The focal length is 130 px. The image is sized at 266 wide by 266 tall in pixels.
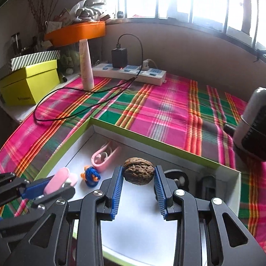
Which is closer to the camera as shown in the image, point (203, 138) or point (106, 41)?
point (203, 138)

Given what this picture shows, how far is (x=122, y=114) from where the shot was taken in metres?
0.245

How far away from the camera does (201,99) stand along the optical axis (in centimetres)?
30.2

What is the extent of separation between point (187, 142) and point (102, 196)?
0.172 metres

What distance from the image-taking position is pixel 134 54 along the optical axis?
0.471m

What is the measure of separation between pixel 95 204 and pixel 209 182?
134 millimetres

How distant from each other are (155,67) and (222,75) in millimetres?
271

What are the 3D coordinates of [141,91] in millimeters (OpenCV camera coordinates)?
(20, -104, 307)

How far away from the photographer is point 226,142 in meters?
0.197

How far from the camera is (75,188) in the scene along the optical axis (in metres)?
0.146

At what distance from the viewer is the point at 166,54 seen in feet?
1.382

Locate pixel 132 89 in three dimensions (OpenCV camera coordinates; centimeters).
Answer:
(-0.2, -11.4, 31.6)

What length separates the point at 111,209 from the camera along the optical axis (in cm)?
6.7

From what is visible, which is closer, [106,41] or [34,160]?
[34,160]

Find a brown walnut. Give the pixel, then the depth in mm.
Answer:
(138, 170), 108 mm

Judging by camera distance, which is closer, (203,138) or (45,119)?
(203,138)

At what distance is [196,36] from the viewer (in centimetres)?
32.2

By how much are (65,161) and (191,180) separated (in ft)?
0.595
